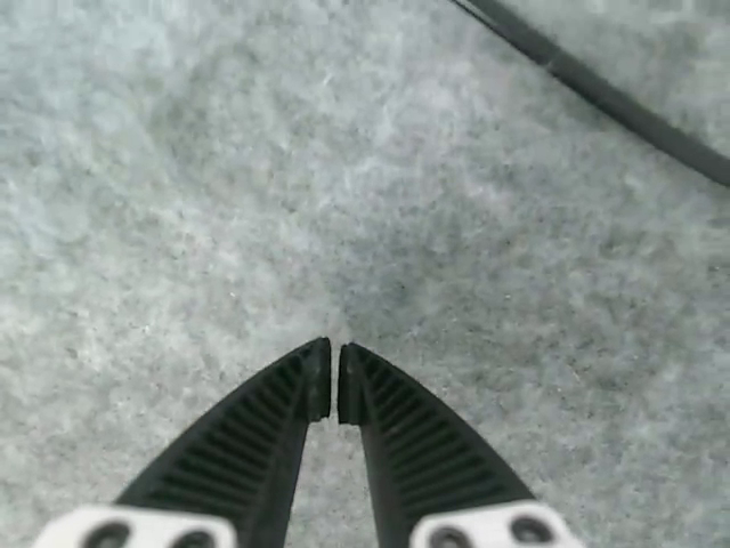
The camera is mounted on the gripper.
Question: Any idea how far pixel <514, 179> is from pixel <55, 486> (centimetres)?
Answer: 14.5cm

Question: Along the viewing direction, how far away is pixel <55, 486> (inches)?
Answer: 5.5in

